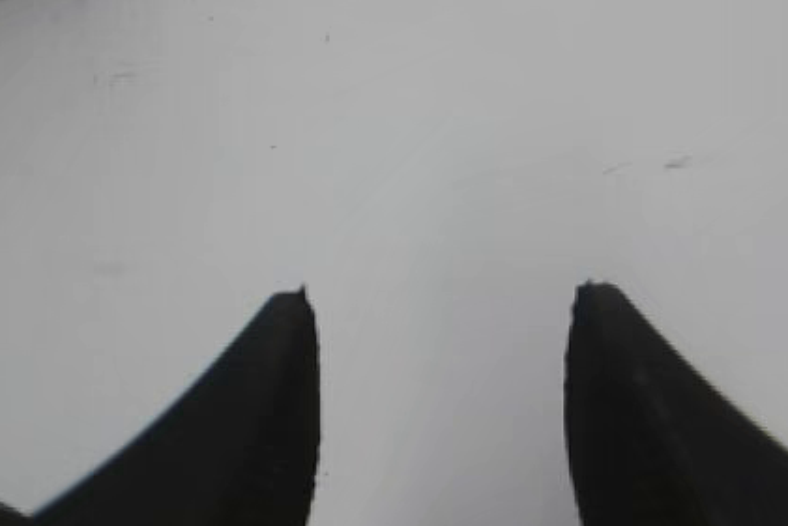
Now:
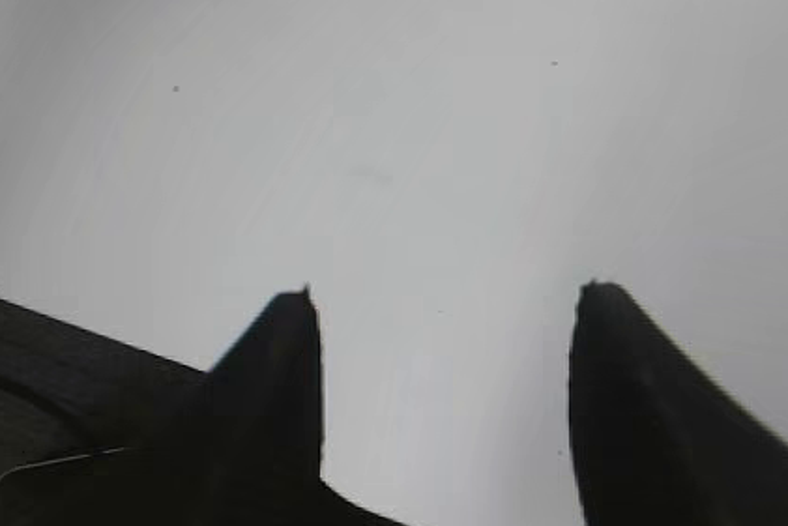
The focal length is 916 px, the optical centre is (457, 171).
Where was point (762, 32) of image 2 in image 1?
[452, 98]
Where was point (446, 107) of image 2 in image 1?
[182, 204]
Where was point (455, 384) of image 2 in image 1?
hidden
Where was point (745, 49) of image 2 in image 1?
[441, 113]
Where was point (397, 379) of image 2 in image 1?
hidden
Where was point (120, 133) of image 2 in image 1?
out of view
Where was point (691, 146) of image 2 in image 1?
[411, 195]
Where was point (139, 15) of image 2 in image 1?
out of view
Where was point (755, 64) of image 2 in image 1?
[451, 122]
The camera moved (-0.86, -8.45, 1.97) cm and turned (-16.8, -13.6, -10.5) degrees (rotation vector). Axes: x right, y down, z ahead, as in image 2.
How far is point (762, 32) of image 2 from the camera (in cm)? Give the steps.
In image 1: (452, 98)
Lens distortion: small
Without the rotation = (452, 98) rotated by (16.8, 13.6, 10.5) degrees = (723, -172)
Disparity in y = -172 − 32 = -204 px
Pixels from centre = -172 − 171 = -343 px
Depth = (focal length × move down − pixels from centre × move ahead) ÷ disparity = (916 × (-8.45) − (-343) × 1.97) ÷ (-204) = (-7740.2 − (-675.71)) ÷ (-204) = -7064.49 ÷ (-204) = 34.6 cm
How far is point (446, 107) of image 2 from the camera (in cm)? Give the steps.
In image 1: (182, 204)
Lens distortion: small
Without the rotation = (182, 204) rotated by (16.8, 13.6, 10.5) degrees = (425, -97)
Disparity in y = -97 − 107 = -204 px
Pixels from centre = -97 − 171 = -268 px
Depth = (focal length × move down − pixels from centre × move ahead) ÷ disparity = (916 × (-8.45) − (-268) × 1.97) ÷ (-204) = (-7740.2 − (-527.96)) ÷ (-204) = -7212.24 ÷ (-204) = 35.4 cm
